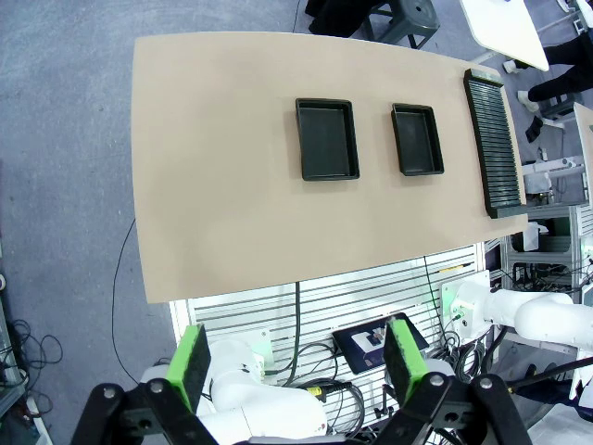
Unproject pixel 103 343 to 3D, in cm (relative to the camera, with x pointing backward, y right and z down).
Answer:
(-135.1, -93.6, 56.1)

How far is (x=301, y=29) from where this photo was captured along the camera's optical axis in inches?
66.27

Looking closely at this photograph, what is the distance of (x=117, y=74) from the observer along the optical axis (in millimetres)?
1373

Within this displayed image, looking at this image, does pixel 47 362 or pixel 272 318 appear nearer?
pixel 272 318

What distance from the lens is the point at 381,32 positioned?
5.866ft

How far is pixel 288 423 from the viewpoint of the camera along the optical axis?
454mm

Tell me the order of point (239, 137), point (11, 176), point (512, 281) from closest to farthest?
point (239, 137) → point (11, 176) → point (512, 281)

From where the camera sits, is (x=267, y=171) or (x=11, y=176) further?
(x=11, y=176)

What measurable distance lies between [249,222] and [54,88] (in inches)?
56.69

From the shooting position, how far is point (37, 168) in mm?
1251

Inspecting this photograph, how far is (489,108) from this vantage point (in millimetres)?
918

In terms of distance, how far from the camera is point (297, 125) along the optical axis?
0.705 metres

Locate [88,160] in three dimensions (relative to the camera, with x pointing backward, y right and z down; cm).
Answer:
(-134.3, -98.8, -31.3)

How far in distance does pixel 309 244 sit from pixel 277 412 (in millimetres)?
376

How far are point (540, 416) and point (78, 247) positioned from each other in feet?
13.973

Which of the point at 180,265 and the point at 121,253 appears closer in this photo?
the point at 180,265

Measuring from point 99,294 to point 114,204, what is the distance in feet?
1.408

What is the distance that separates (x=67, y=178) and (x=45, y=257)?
1.285ft

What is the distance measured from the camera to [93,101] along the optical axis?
133.9cm

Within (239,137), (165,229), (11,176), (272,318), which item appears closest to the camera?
(165,229)

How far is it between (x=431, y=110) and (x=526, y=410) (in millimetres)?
3288

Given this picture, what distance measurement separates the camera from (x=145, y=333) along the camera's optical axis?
4.663ft

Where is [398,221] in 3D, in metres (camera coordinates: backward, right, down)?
(-0.814, 0.255, -0.015)
